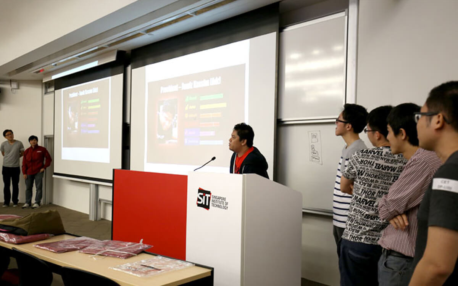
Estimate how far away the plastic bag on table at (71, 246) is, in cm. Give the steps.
Edges: (43, 249), (99, 240)
Actual size: about 33.9 cm
Apparent size = sqrt((99 - 43)^2 + (249 - 240)^2) = 57 px
Focal length: about 350 px
Depth = focal length * actual size / apparent size = 350 * 33.9 / 57 = 208.2 cm
